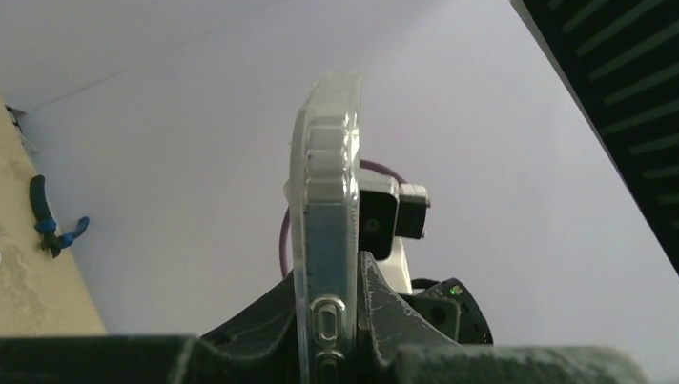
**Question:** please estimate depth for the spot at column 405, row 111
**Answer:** Close to 0.775 metres.

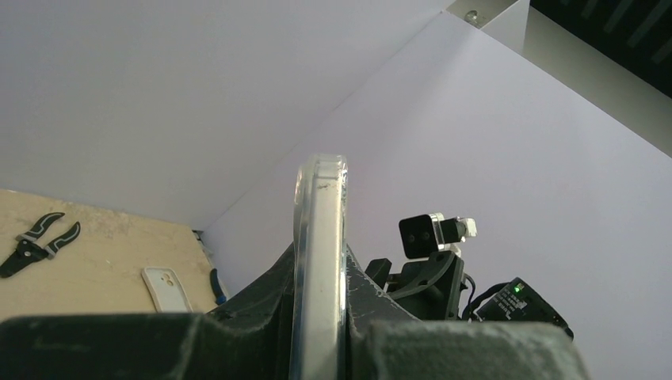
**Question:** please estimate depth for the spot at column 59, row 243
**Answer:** Close to 0.557 metres.

